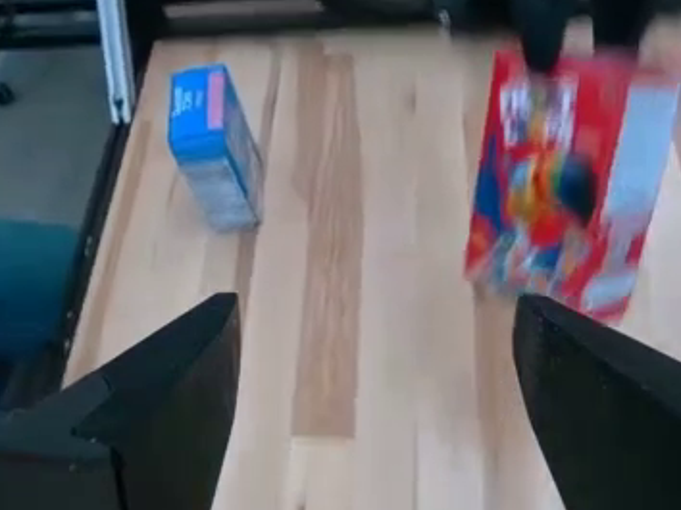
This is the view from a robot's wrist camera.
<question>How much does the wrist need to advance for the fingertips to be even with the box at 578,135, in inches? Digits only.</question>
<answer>6.9</answer>
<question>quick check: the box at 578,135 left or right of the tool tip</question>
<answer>right</answer>
